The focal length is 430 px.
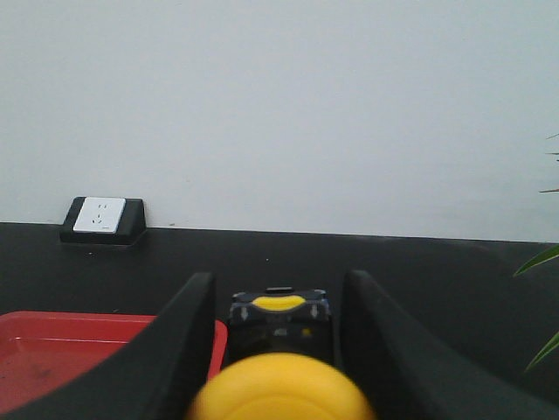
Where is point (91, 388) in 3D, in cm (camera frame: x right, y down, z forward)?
(-2.8, 2.9, 6.5)

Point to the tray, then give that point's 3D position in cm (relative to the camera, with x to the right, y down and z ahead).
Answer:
[71,351], at (-28.1, 20.9, 58.7)

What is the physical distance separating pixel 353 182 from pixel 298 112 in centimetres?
19.0

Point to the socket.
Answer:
(99,216)

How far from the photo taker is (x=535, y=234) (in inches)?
36.88

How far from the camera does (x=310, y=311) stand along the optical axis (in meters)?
0.108

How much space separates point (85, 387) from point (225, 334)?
539mm

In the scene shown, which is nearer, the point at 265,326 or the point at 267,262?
the point at 265,326

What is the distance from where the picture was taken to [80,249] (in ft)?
2.840

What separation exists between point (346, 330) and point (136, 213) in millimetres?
863

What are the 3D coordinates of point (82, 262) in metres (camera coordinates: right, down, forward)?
(-0.371, 0.124, 0.818)

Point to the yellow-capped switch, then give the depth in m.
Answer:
(279, 385), 0.083 m

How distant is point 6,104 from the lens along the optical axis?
87.6cm

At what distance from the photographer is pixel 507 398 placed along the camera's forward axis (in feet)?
0.211

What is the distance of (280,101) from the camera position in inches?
33.27

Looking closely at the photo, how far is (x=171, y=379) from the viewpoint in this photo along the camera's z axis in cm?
7.2

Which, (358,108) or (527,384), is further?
(358,108)

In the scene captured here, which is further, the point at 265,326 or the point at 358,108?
the point at 358,108

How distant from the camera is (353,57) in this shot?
2.636ft

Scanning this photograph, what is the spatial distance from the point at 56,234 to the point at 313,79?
2.062 feet
